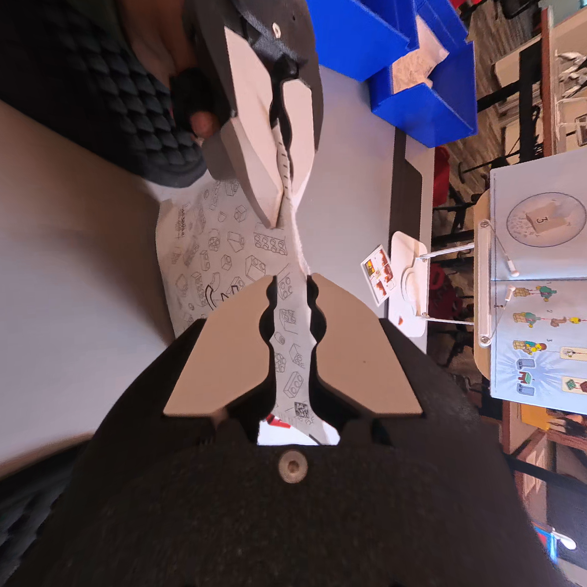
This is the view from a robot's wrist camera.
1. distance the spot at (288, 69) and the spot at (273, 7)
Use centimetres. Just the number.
2.6
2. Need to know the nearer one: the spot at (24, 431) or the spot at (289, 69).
spot at (289, 69)
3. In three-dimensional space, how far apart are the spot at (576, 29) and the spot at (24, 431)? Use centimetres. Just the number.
571.7
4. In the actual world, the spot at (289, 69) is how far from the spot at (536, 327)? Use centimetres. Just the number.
46.1
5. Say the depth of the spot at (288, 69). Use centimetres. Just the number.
14.8
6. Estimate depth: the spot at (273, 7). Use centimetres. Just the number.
13.3
